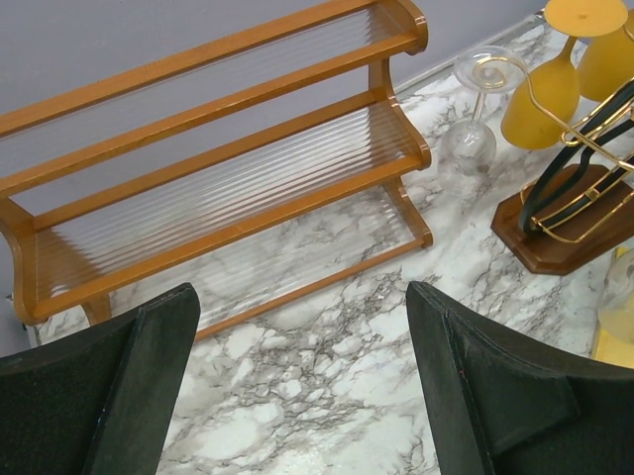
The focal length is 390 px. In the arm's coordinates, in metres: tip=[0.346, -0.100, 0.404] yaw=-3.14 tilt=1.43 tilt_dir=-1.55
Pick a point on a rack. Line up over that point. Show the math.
Rack: pixel (89, 246)
Going straight down, the gripper lands at: (347, 422)
Gap right in the image ~ -0.303 m
Gap up in the image ~ 0.183 m
Image right, in the arm's axes = (cos(yaw), sin(yaw)) = (cos(-3.14), sin(-3.14)) = (-1.000, -0.002)
Image up, in the arm's axes = (-sin(yaw), cos(yaw)) = (0.002, -1.000)
Move = gap right * image right + gap up * image up = -0.303 * (-1.000, -0.002) + 0.183 * (0.002, -1.000) = (0.303, -0.182) m
New position = tip + move = (0.346, -0.100) + (0.303, -0.182) = (0.649, -0.282) m
Distance to move = sqrt(0.303**2 + (-0.182)**2) = 0.353 m
Already lined up (within 0.02 m)? 0.353 >= 0.02, so no
